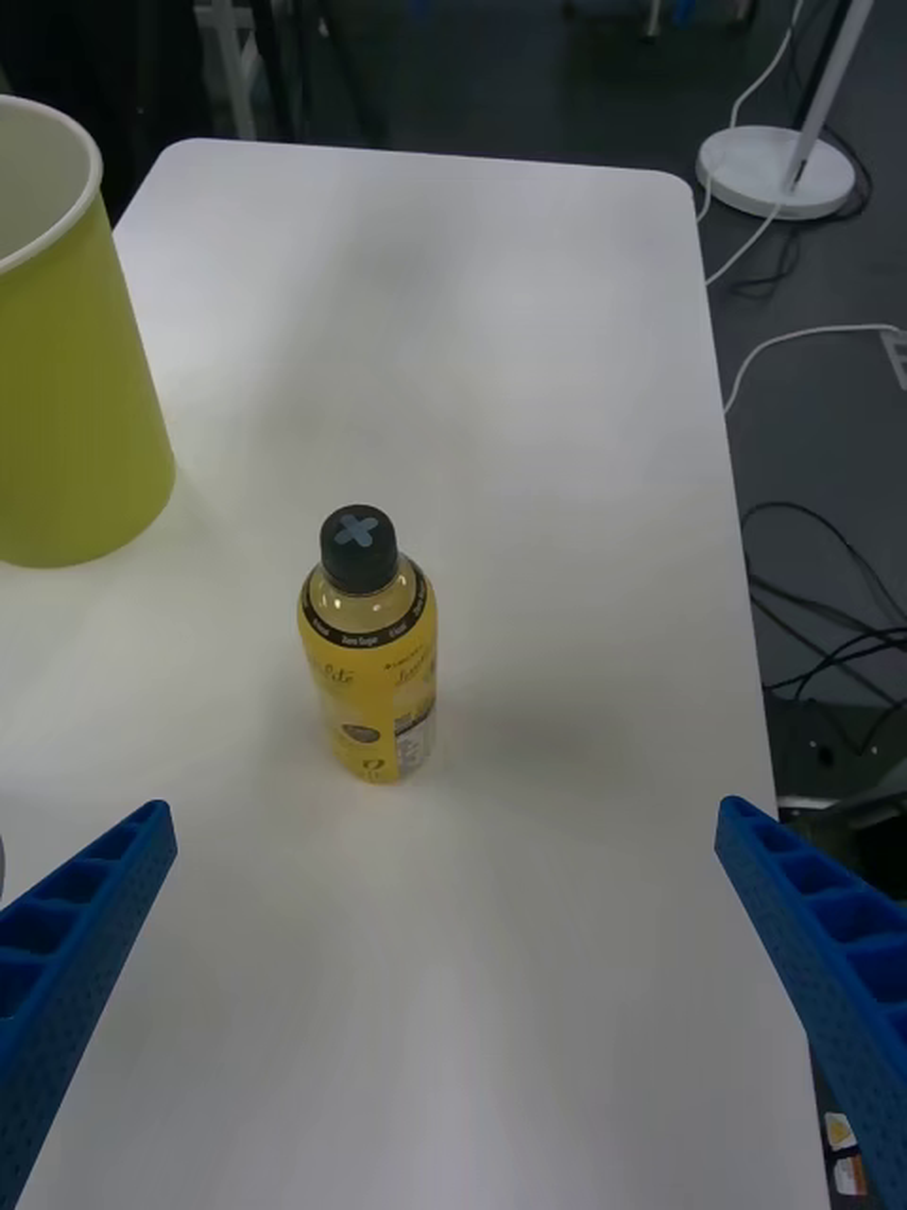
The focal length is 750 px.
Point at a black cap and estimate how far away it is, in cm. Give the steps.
Pixel: (354, 549)
Edge pixels: (355, 505), (362, 593)
Size in the image = √((362 − 355)² + (593 − 505)²) = 88 px
True size ≈ 3.5 cm
Depth = focal length × true size ÷ size in the image = 750 × 3.5 ÷ 88 = 29.8 cm
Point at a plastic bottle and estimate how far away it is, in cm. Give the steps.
Pixel: (369, 632)
Edge pixels: (303, 643), (435, 643)
Size in the image = 435 − 303 = 132 px
True size ≈ 5.9 cm
Depth = focal length × true size ÷ size in the image = 750 × 5.9 ÷ 132 = 33.5 cm
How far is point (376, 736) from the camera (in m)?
0.384
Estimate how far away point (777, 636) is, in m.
1.406
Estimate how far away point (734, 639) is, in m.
0.507
